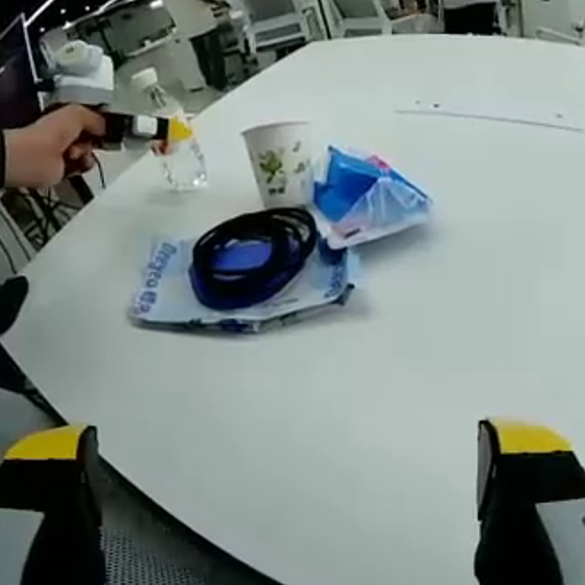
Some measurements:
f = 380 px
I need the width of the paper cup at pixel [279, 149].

5.7 cm

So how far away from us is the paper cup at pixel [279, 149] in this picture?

33.3 cm

